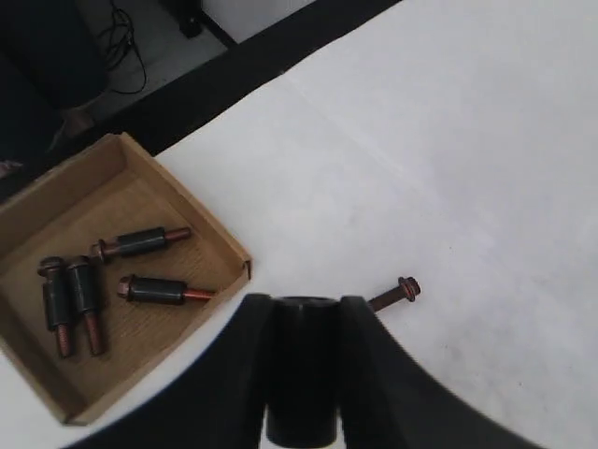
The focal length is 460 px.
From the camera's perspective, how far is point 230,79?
1.489ft

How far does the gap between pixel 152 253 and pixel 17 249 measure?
104mm

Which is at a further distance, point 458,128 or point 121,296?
point 458,128

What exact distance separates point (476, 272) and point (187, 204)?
0.236m

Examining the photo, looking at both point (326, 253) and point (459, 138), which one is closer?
point (326, 253)

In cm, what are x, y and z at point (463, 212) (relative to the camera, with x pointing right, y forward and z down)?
(14.1, 39.8, 0.7)

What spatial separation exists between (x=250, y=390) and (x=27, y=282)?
33.8 cm

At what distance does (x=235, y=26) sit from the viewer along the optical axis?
1.318 meters

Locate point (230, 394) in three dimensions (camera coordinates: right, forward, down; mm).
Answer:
(-11, 72, 29)

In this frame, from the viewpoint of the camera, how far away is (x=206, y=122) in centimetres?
42.9

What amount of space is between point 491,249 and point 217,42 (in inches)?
48.36

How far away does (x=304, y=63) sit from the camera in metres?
0.467

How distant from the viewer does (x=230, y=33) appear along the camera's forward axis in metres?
1.366

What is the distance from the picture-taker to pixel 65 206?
1.236 feet

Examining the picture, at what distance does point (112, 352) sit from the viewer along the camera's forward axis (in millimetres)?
333

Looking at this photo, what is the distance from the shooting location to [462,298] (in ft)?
1.191
